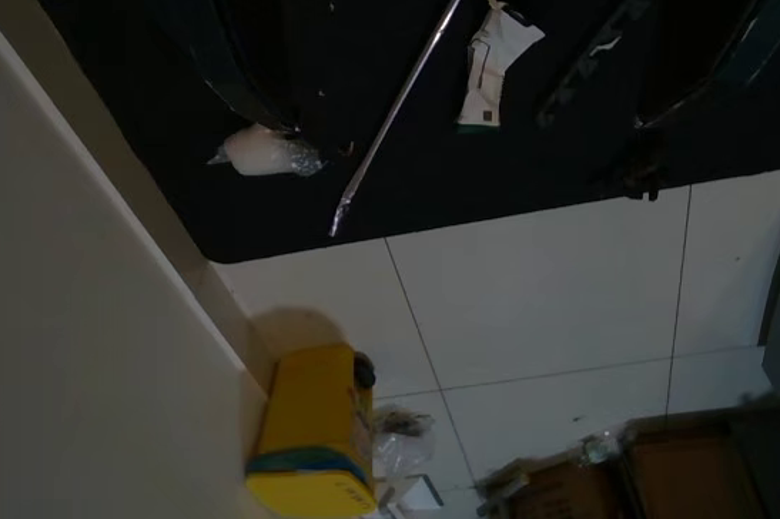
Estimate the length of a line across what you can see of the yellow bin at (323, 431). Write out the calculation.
Physical size ~ 18.2 cm
Edges: (261, 433), (370, 430)
Size in the image = sqrt((370 - 261)**2 + (433 - 430)**2) = 109 px
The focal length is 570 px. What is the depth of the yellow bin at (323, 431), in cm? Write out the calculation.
Distance from the camera = focal length * physical size / size in the image = 570 * 18.2 / 109 = 95.2 cm
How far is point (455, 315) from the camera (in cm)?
98.1
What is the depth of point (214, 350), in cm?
88.7
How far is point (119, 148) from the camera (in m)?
0.743
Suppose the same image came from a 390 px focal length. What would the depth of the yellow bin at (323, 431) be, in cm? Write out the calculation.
Distance from the camera = focal length * physical size / size in the image = 390 * 18.2 / 109 = 65.1 cm
